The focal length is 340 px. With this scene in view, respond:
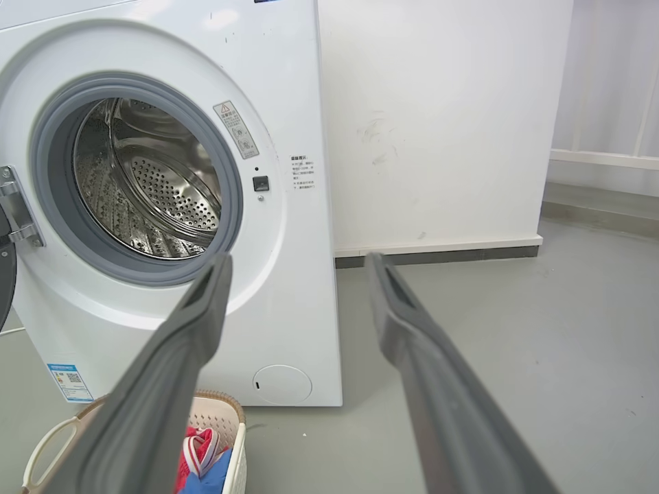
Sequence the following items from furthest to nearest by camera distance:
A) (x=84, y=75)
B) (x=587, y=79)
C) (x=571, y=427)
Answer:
(x=587, y=79), (x=571, y=427), (x=84, y=75)

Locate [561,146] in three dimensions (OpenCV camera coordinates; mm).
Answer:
(973, -425, 1508)

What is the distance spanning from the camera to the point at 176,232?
0.90 metres

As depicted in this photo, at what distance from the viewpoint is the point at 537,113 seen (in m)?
1.00

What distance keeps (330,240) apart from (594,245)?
1176 mm

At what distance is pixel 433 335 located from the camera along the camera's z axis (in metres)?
0.08

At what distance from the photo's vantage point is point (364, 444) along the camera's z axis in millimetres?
636

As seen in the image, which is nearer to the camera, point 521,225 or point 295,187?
point 295,187

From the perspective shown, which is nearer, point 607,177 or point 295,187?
point 295,187

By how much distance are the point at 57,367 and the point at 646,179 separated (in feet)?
6.80

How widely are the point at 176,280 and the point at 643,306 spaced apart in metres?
1.15

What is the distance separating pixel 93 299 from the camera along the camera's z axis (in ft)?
1.90

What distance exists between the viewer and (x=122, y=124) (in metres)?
0.81

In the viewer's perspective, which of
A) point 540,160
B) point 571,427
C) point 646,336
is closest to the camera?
point 571,427

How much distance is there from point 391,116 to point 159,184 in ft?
2.23

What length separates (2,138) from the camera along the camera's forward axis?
17.95 inches

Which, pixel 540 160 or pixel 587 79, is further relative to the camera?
pixel 587 79

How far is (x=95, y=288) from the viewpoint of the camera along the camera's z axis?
57.0 centimetres

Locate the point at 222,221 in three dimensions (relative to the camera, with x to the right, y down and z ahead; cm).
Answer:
(-16.9, -4.1, 51.4)

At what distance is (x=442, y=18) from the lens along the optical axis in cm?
89.2

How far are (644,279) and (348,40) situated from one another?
43.09 inches

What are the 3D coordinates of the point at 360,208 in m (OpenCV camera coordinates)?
(0.094, -0.128, 1.123)

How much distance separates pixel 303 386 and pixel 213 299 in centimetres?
61.7
